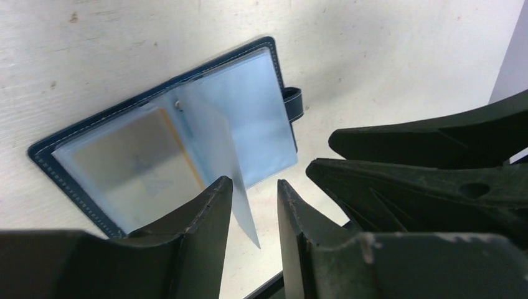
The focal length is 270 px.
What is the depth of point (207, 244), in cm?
9.9
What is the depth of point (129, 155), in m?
0.16
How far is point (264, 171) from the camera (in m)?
0.22
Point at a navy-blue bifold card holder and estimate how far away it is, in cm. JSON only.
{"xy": [132, 161], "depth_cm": 16.0}
